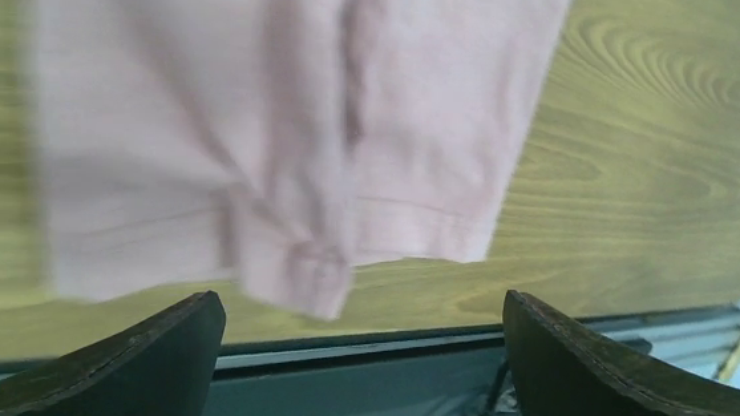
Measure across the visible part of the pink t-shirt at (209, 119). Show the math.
Real span: about 22.8 cm
Endpoints: (35, 119), (530, 119)
Span in pixels = 530 - 35 = 495 px
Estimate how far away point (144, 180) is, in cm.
19.6
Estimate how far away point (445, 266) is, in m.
0.30
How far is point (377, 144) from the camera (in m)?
0.24
